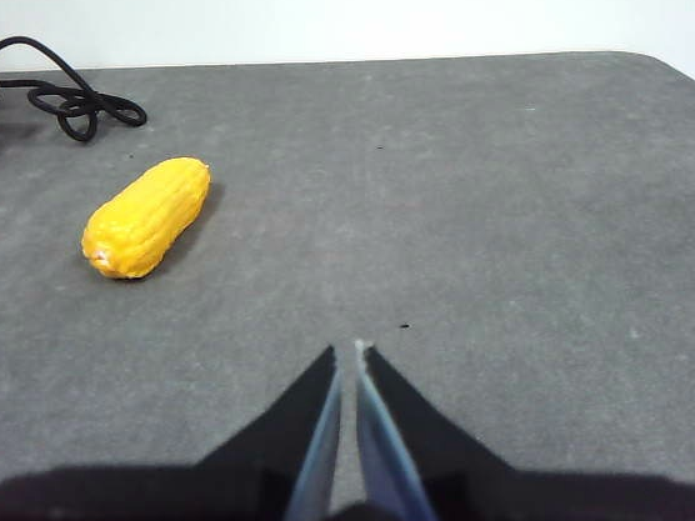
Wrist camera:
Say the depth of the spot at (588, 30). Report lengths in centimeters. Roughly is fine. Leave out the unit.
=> 70
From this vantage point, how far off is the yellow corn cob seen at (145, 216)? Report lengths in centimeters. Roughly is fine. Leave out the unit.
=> 34
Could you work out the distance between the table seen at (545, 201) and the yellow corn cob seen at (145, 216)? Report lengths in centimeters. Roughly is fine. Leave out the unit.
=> 28
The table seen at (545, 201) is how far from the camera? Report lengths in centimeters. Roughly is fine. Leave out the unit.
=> 41
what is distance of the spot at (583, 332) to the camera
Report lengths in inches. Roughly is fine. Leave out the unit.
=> 12
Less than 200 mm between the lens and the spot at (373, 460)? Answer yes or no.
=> yes
